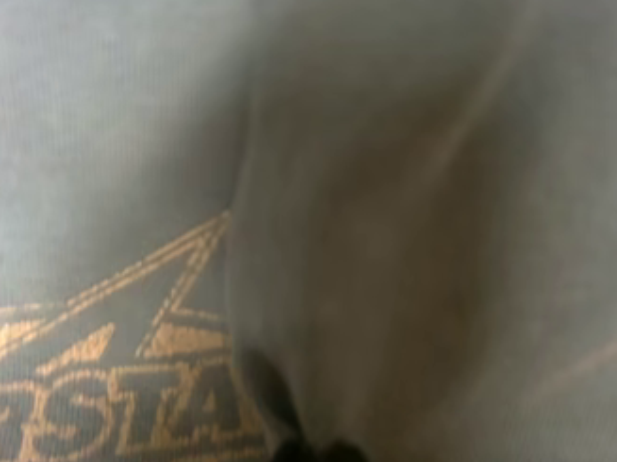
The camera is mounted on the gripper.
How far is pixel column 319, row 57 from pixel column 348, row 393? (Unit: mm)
Roughly 52 millimetres.
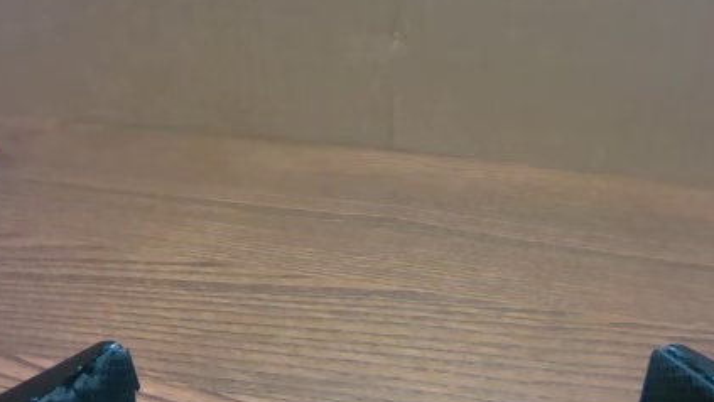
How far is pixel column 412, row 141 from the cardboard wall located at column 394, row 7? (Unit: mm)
Roughly 150 millimetres.
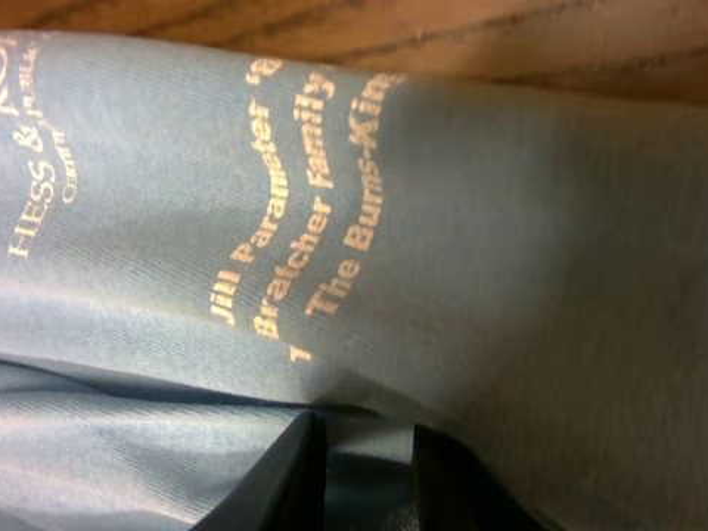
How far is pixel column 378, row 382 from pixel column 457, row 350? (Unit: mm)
Roughly 15 millimetres.
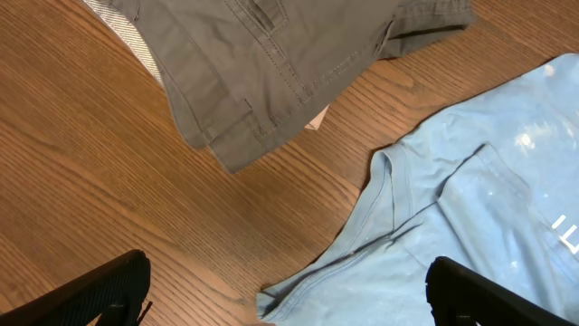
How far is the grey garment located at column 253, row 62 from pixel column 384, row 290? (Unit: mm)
Roughly 246 millimetres.
